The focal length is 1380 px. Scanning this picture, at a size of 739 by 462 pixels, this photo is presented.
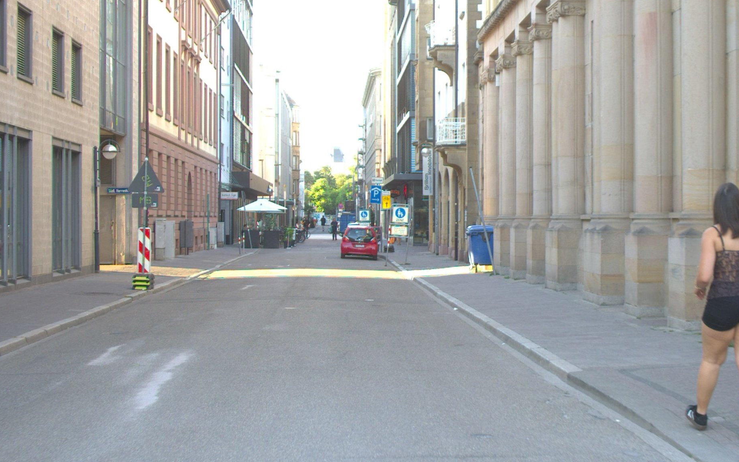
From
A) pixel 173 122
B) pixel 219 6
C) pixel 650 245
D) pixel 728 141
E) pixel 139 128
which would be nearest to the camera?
pixel 728 141

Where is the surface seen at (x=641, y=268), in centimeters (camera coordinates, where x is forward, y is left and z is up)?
(2119, -418, -57)

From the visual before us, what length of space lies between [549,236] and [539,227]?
9.81 feet

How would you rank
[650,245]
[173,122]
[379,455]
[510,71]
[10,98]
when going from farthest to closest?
[173,122] → [510,71] → [10,98] → [650,245] → [379,455]

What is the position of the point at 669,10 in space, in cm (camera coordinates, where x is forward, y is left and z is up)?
(2056, -448, 327)

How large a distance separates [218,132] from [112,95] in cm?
3185

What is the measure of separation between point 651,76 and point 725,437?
40.9 feet

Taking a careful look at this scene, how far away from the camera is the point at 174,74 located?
5328 centimetres

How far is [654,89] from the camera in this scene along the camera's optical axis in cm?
2069

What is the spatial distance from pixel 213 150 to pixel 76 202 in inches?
1284

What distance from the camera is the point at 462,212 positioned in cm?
5930

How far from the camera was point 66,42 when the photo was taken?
3264cm

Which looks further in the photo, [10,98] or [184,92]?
[184,92]

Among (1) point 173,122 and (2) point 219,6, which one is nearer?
(1) point 173,122

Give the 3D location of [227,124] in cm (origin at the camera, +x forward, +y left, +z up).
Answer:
(7698, 791, 592)

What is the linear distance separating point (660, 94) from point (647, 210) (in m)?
2.95

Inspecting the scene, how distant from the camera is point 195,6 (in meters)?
60.9

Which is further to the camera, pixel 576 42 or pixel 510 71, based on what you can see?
pixel 510 71

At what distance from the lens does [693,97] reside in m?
20.3

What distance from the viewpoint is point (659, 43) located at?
20.6 meters

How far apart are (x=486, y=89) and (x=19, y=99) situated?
77.4 feet

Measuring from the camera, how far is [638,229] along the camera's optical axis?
23.3 meters

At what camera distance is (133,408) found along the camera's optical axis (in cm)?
1082
